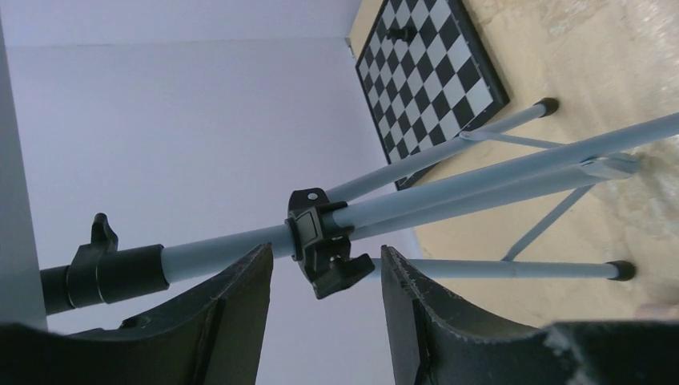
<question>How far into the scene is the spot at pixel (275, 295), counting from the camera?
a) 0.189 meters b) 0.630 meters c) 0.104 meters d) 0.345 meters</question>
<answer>b)</answer>
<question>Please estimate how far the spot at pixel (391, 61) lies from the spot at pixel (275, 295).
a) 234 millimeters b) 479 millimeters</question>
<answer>b)</answer>
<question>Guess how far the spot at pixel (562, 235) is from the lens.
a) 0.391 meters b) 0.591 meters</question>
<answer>a)</answer>
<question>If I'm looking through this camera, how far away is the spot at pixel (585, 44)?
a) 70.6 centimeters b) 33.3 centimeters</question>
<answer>b)</answer>
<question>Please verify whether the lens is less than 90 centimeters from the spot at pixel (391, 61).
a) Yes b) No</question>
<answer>a)</answer>
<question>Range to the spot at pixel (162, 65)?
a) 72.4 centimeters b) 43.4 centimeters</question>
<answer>a)</answer>
